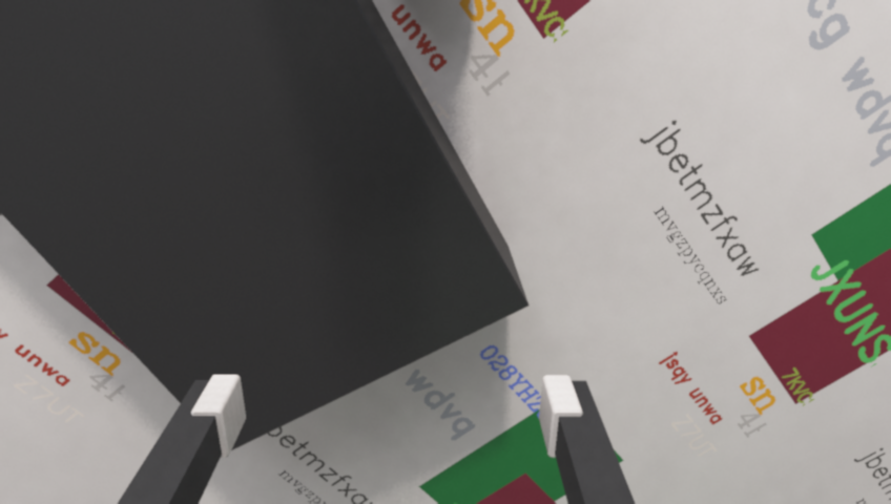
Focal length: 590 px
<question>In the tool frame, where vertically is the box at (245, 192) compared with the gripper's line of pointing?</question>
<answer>3.2 cm up in the tool frame.</answer>
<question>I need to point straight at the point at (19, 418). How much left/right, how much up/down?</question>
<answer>21.2 cm left and 11.1 cm down in the gripper's frame.</answer>
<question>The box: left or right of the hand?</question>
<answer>Hmm, left.</answer>
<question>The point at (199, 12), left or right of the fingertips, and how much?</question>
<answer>Close to 6.1 cm left.</answer>
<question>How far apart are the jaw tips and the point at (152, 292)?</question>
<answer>Approximately 12.0 cm.</answer>
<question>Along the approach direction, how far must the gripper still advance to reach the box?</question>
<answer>7.3 cm.</answer>
